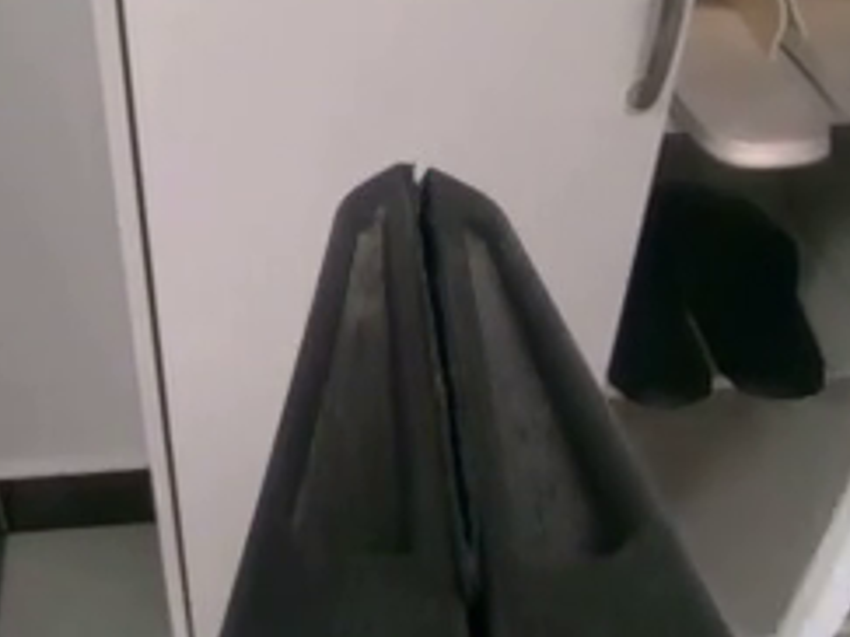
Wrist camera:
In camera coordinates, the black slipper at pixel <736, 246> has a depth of 85.3 centimeters.
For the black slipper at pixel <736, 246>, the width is 8.8 centimeters.
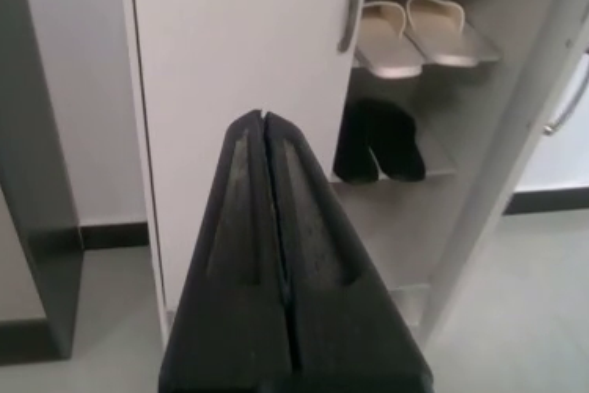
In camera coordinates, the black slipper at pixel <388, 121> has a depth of 91.8 centimeters.
